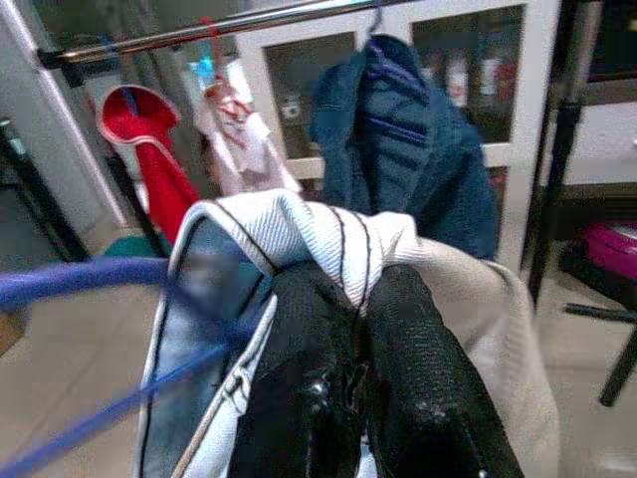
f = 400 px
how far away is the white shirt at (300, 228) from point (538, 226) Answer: about 63.2 centimeters
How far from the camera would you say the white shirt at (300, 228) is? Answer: about 8.9 centimeters
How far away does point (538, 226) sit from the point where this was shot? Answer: about 61.8 centimeters
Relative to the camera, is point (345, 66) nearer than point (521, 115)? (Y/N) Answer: Y
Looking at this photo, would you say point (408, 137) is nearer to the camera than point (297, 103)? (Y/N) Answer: Y
